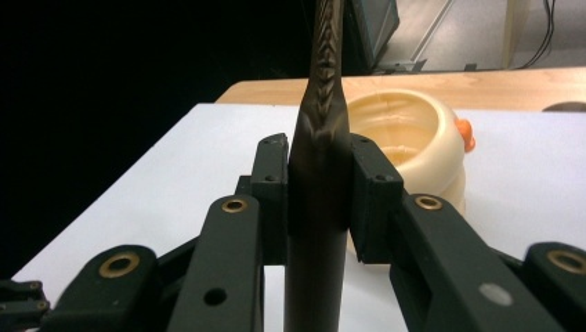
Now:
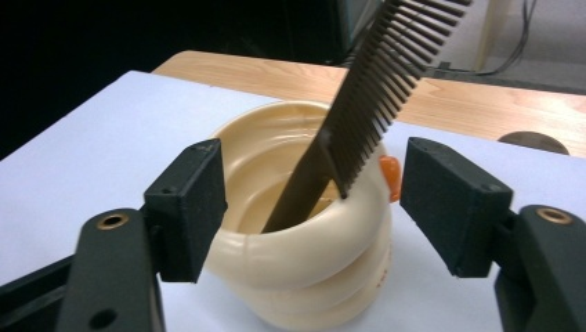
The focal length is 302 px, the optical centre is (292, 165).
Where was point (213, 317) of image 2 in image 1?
hidden
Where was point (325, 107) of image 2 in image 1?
[401, 93]
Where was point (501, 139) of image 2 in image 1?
[544, 110]
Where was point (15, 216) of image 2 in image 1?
[138, 223]
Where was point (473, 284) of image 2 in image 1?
[539, 219]
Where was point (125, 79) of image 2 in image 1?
[195, 110]
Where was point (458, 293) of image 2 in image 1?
[527, 228]
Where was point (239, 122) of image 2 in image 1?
hidden
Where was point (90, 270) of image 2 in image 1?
on the gripper
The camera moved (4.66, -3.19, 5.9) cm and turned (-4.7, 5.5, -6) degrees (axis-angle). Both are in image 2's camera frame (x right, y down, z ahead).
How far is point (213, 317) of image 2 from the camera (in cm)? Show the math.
Same point in image 1: hidden, so can't triangulate
Depth: about 19.7 cm
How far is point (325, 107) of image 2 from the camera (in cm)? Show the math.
Same point in image 1: (401, 93)
Lens distortion: small
With the camera's turn undone = (401, 93) rotated by (4.7, -5.5, 6) degrees = (379, 79)
Parallax in x = 379 - 325 = 54 px
Pixels from centre = 379 - 292 = 87 px
Depth = (focal length * move right - pixels from centre * move ahead) / parallax = (302 * 4.66 - 87 * 5.9) / 54 = (1407.32 - 513.3) / 54 = 894.02 / 54 = 16.6 cm
